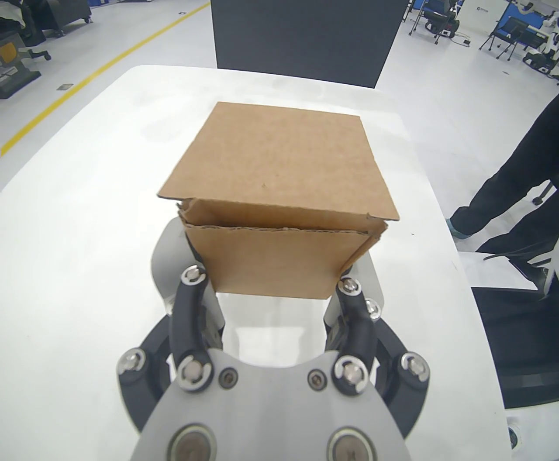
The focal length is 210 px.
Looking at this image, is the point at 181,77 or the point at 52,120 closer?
the point at 181,77

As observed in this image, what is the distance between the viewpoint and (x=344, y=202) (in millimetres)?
72

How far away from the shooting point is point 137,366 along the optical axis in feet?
0.219

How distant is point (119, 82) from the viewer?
407mm

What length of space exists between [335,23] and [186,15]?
12.945ft

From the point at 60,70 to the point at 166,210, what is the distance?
121.33 inches

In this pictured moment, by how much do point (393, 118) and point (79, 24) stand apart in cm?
514.3

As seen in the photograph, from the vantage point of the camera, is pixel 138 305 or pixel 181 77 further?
pixel 181 77

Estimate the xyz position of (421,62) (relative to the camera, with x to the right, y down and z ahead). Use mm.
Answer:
(2087, -2397, 2701)

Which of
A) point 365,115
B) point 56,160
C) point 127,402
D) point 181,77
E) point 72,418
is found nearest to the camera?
point 127,402

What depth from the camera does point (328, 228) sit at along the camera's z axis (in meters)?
0.076

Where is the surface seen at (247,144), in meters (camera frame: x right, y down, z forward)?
(-0.011, -0.039, 0.091)

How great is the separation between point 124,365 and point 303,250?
7.6 centimetres

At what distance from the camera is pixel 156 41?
7.780 feet

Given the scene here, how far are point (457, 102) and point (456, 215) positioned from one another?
6.469 ft

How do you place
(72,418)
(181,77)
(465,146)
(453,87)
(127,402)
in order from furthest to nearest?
(453,87) > (465,146) > (181,77) > (72,418) > (127,402)

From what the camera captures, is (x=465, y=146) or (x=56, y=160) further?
(x=465, y=146)

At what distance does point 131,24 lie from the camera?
2.777 metres

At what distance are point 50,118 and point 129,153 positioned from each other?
1963mm

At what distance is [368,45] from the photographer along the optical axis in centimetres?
78.1

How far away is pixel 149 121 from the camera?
0.341 metres

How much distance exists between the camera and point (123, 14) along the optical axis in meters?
3.107

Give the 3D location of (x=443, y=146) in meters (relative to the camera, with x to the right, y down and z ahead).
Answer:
(1.368, -0.695, 1.589)
